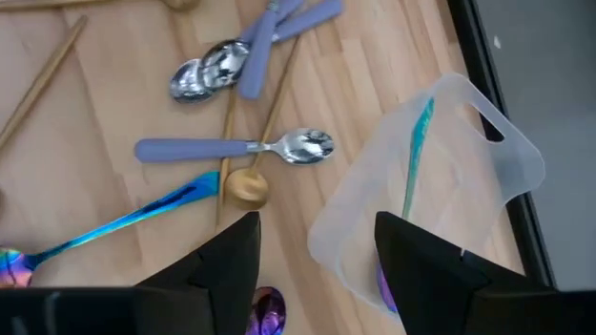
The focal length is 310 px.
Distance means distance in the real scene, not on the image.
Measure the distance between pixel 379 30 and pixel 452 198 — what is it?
20.2 cm

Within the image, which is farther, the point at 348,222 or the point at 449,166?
the point at 449,166

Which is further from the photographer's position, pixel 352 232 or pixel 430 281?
pixel 352 232

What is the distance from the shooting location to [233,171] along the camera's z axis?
267mm

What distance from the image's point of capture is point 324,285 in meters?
0.288

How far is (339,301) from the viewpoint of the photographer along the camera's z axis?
0.292 meters

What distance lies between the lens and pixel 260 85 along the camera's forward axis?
0.855 ft

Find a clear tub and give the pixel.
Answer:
[439,177]

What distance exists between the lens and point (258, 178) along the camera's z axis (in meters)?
0.265

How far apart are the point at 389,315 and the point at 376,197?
119mm

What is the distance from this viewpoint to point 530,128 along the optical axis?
0.975 meters

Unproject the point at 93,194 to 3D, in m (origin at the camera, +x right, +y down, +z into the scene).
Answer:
(-0.156, 0.020, 0.233)

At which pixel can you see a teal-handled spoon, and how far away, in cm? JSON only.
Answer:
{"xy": [415, 154], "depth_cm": 33.3}

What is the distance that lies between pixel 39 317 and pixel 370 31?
0.350 m

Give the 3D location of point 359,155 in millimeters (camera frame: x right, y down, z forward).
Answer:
(61, -12, 311)

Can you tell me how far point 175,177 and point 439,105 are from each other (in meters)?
0.288

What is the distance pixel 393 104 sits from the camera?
1.080 feet

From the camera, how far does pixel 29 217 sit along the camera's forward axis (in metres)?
0.219

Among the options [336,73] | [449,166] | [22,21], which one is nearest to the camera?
[22,21]
